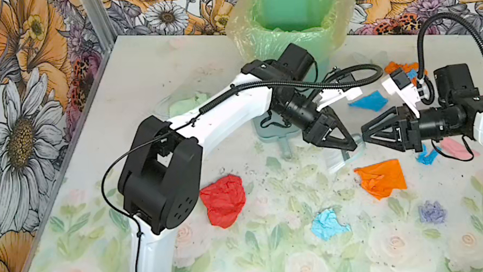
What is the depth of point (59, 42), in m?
1.008
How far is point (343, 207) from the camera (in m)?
0.904
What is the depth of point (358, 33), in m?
1.277
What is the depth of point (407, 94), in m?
0.748
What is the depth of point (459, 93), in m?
0.731
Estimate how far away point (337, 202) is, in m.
0.911
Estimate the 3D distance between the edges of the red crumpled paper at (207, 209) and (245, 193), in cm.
8.7
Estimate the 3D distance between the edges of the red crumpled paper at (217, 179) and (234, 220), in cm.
9.5
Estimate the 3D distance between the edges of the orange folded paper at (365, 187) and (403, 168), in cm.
10.9
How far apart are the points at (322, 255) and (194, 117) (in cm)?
46.5
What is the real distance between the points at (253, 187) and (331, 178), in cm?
18.2
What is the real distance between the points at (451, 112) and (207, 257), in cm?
55.9
